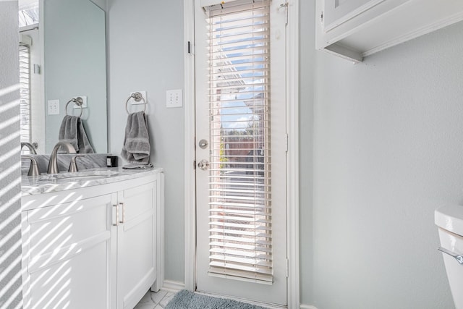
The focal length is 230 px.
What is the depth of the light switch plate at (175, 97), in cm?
166.5
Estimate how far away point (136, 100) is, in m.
1.734
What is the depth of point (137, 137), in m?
1.663
